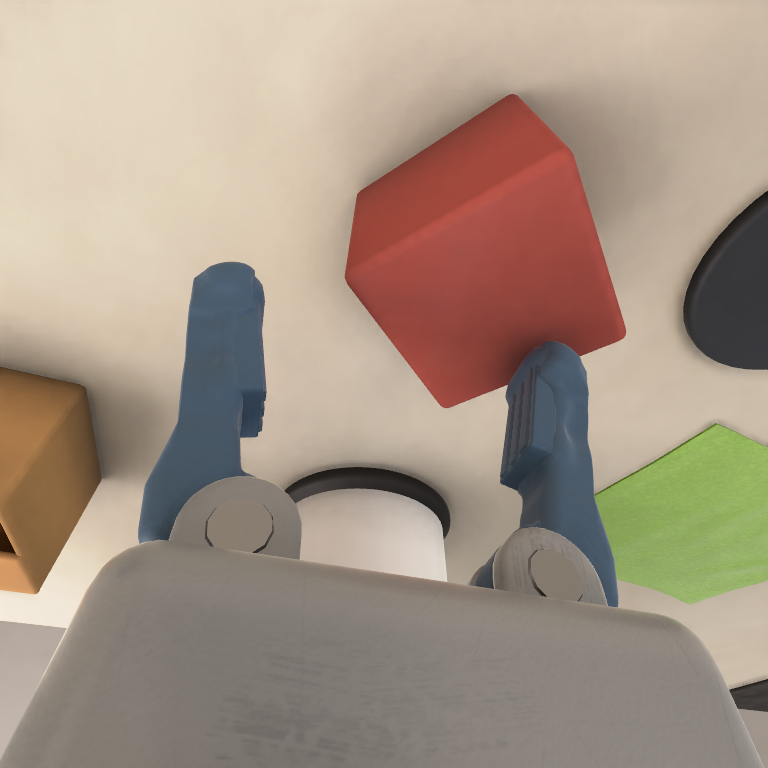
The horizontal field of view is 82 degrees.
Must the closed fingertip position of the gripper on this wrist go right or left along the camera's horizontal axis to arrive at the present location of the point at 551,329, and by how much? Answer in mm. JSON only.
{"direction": "right", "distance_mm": 44}

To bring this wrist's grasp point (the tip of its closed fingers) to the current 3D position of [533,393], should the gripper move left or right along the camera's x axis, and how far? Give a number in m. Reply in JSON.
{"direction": "right", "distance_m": 0.033}

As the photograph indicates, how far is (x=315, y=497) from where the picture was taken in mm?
266

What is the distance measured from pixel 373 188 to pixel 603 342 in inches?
3.46

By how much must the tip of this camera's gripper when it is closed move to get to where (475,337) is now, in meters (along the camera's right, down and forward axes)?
(0.023, 0.000, 0.004)

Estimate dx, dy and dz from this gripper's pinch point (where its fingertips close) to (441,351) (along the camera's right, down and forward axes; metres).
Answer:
(0.014, 0.004, 0.008)

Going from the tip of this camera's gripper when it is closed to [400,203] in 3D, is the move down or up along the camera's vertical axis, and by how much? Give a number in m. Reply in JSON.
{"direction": "up", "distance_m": 0.038}

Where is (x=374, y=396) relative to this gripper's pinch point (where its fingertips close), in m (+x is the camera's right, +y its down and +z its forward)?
(-0.008, 0.020, 0.106)

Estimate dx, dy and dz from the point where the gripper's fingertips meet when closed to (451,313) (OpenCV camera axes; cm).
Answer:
(1.5, -0.6, -0.2)

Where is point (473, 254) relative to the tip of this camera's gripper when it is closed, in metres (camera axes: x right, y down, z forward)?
(0.019, -0.018, -0.014)

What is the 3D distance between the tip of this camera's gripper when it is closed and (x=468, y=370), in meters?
0.027

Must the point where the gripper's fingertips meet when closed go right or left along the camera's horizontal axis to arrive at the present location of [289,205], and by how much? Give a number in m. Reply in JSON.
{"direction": "left", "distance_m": 0.038}

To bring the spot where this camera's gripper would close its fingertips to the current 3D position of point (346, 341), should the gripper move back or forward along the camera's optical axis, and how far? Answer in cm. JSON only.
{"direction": "forward", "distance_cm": 8.1}

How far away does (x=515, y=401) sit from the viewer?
0.397 feet

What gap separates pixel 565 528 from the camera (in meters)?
0.081

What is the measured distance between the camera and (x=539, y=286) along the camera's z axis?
0.376ft

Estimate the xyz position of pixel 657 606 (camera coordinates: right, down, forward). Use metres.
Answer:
(0.259, 0.211, 0.417)

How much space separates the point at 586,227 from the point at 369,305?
5.6 cm

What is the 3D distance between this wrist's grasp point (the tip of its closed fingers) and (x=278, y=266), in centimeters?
7.9

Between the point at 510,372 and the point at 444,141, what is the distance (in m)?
0.075
